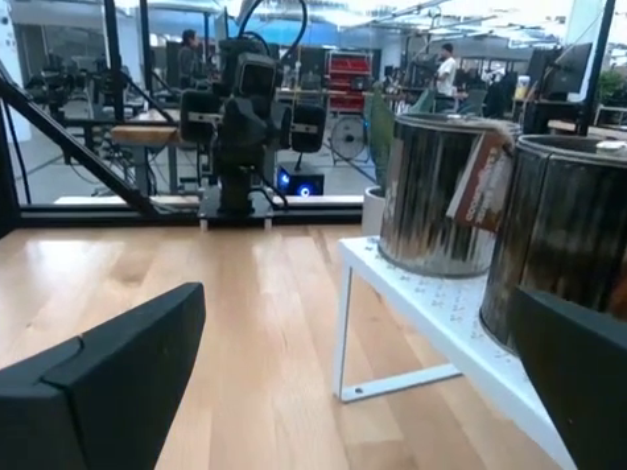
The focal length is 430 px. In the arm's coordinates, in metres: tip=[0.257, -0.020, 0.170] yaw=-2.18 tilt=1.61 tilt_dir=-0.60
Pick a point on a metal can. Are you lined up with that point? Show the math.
Metal can: at (609, 213)
Where the gripper would land, going straight down: below the picture
Gap right in the picture ≈ 0.092 m
Gap up in the picture ≈ 0.051 m
Picture right, in the arm's axes = (cos(yaw), sin(yaw)) = (cos(-2.18), sin(-2.18)) = (-0.572, -0.820)
Picture up, in the arm's axes = (-sin(yaw), cos(yaw)) = (0.820, -0.572)
Move = gap right × picture right + gap up × picture up = 0.092 × (-0.572, -0.820) + 0.051 × (0.820, -0.572) = (-0.011, -0.105) m
Goal = tip + move = (0.257, -0.020) + (-0.011, -0.105) = (0.246, -0.125) m
Distance to move = √((-0.011)² + (-0.105)²) = 0.106 m
Lined up (within 0.02 m)? 0.106 ≥ 0.02, so no
